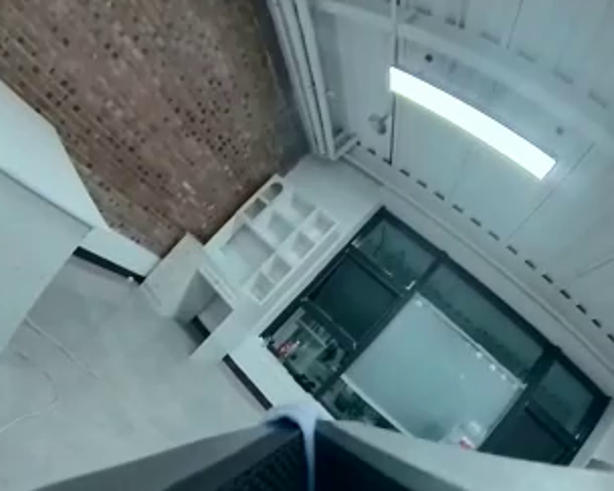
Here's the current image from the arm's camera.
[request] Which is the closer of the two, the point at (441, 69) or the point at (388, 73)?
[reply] point at (441, 69)
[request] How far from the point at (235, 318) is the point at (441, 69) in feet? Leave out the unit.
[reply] 8.4
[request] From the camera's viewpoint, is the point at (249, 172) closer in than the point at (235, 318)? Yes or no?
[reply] no
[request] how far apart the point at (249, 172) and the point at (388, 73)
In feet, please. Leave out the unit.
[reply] 5.6
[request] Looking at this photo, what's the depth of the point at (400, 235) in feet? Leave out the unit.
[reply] 11.8
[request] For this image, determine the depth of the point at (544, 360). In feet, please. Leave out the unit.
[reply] 8.9
